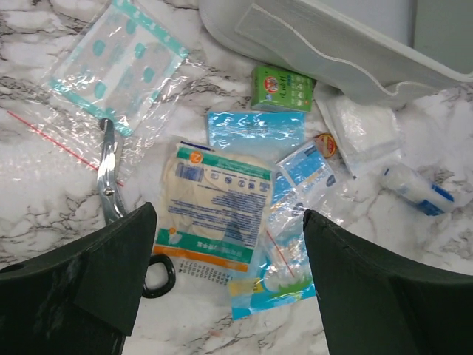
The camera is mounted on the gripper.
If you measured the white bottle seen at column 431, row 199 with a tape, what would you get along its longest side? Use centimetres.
8.8
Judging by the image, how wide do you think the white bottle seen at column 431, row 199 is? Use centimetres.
2.8
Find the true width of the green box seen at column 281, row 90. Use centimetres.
3.8
